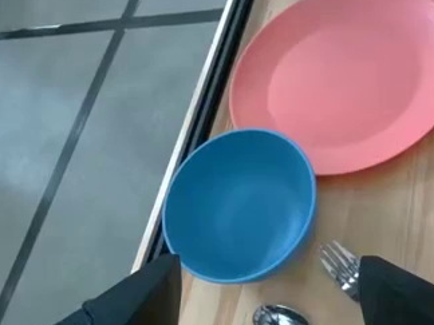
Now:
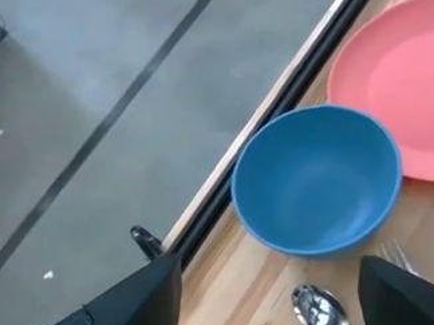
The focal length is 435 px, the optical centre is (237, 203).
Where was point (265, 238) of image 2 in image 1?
[212, 276]
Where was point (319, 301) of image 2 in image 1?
[277, 318]
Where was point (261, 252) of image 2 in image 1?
[214, 288]
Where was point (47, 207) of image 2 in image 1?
[9, 302]
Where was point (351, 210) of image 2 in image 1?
[284, 221]
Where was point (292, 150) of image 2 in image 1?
[213, 182]
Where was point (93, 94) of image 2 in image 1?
[24, 175]
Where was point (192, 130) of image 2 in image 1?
[132, 181]
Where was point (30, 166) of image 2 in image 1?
out of view
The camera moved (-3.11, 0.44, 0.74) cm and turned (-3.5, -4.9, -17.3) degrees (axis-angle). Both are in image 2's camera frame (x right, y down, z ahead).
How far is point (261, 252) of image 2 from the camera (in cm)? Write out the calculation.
Same point in image 1: (214, 288)
Lens distortion: small
With the camera's turn undone = (214, 288) rotated by (3.5, 4.9, 17.3) degrees = (231, 256)
Parallax in x = 231 - 261 = -30 px
Pixels from centre = 231 - 237 = -6 px
Depth = (focal length · move right - pixels from centre · move ahead) / parallax = (435 · (-3.11) - (-6) · 0.74) / (-30) = (-1352.85 - (-4.44)) / (-30) = -1348.41 / (-30) = 44.9 cm
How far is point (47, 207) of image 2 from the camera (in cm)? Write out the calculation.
Same point in image 1: (9, 302)
Lens distortion: small
With the camera's turn undone = (9, 302) rotated by (3.5, 4.9, 17.3) degrees = (41, 208)
Parallax in x = 41 - 47 = -6 px, too small to triangulate
Depth by eye ≈ 181.7 cm
